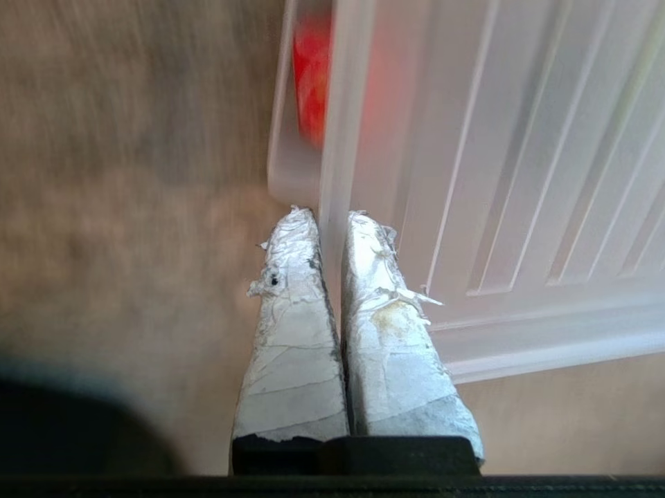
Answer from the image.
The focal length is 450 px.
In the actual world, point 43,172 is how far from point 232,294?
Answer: That's roughly 17.3 centimetres.
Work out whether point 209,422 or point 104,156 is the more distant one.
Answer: Point 209,422, it's more distant.
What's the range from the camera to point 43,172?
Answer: The camera is 27.8 centimetres from point 43,172.
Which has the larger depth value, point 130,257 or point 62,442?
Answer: It would be point 62,442.
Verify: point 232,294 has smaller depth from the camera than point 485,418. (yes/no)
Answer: Yes
